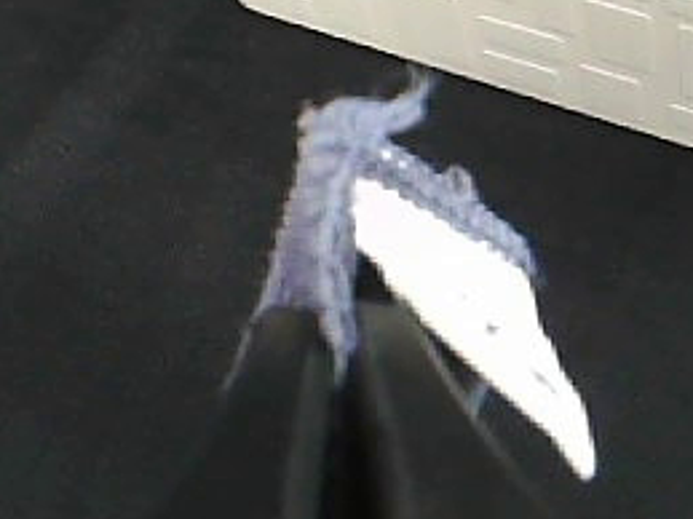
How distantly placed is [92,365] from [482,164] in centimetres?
21.4

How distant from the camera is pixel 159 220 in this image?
26.83 inches

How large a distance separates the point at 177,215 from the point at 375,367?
582mm

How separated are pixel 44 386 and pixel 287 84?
0.649 ft

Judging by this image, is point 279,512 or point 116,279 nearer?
point 279,512

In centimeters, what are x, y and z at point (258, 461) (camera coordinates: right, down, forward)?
(-0.6, 1.3, 9.2)

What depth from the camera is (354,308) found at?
0.117 metres

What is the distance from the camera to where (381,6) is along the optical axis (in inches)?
25.43

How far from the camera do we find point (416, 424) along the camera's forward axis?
0.097 metres

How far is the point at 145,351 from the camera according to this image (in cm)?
65.0

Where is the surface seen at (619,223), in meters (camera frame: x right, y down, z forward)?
(0.129, -0.017, 0.631)

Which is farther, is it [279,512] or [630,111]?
[630,111]

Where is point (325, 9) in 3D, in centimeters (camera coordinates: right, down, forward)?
(-1.1, -13.0, 67.8)

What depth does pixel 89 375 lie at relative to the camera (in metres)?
0.649

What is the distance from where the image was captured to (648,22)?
0.551 metres

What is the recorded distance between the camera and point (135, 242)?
0.677m

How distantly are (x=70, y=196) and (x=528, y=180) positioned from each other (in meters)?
0.239

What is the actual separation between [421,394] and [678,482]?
1.629 ft

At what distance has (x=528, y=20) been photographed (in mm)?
593

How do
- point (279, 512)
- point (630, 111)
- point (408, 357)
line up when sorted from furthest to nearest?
1. point (630, 111)
2. point (408, 357)
3. point (279, 512)

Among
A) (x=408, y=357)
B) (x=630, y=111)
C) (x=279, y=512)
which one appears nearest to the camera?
(x=279, y=512)

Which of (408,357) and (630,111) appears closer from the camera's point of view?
(408,357)

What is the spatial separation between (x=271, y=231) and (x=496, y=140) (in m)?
0.122
